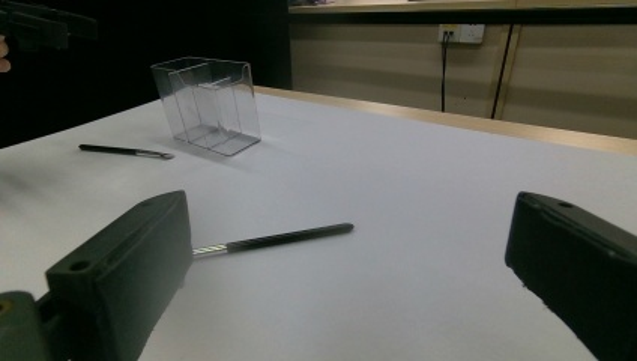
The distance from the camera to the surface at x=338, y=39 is 1614 mm.
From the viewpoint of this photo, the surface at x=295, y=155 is 392 mm away.
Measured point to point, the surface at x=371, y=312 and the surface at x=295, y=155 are 229 mm apart.
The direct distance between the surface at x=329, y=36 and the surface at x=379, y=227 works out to 1561 mm.
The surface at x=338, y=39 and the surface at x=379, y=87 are 312 mm apart.
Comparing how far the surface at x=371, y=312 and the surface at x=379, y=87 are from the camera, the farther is the surface at x=379, y=87.
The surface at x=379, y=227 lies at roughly 269 mm from the camera.
